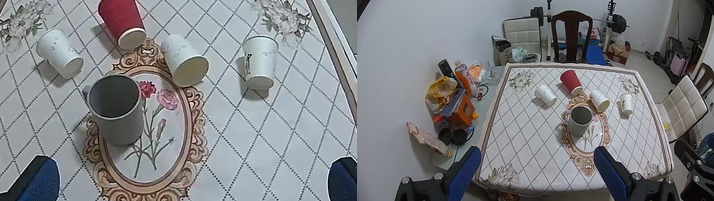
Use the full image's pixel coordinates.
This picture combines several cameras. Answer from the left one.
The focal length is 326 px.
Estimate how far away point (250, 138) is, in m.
0.561
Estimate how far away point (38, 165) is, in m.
0.104
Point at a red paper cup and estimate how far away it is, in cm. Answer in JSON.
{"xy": [122, 18], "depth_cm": 65.2}
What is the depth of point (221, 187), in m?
0.501
